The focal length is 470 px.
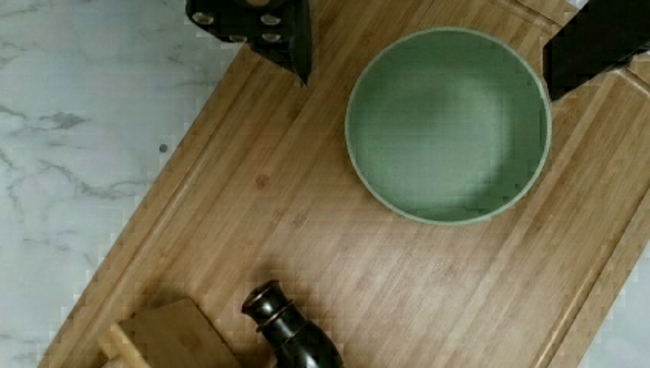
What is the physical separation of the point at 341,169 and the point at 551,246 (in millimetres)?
145

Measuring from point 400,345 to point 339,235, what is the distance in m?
0.081

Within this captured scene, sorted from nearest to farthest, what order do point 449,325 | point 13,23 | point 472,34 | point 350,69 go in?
1. point 472,34
2. point 449,325
3. point 350,69
4. point 13,23

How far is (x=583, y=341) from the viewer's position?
29.8cm

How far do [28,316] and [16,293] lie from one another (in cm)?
1.9

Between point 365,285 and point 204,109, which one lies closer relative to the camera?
point 365,285

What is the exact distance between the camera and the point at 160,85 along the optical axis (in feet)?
1.166

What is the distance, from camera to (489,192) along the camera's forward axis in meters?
0.296

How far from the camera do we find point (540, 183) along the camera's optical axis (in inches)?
12.26

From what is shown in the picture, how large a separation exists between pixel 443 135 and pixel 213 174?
0.159 metres

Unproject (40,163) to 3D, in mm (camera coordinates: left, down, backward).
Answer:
(217, -12, -354)

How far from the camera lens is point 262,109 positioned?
12.98 inches

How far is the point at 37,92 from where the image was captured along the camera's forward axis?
0.360m

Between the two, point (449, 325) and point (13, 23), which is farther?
point (13, 23)

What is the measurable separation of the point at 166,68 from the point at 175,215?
0.375ft

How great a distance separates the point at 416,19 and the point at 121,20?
0.728 feet

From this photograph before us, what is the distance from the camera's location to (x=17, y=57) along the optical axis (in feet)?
1.194

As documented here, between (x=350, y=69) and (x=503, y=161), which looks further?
(x=350, y=69)

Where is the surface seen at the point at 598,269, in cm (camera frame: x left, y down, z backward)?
(-17.0, 5.7, -30.4)

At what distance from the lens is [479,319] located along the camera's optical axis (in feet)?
0.996

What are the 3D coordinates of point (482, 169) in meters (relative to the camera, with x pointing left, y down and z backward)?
(-0.098, -0.006, -0.310)

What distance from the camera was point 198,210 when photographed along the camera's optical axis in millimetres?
324

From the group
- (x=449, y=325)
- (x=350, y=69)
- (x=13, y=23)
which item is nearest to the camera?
(x=449, y=325)
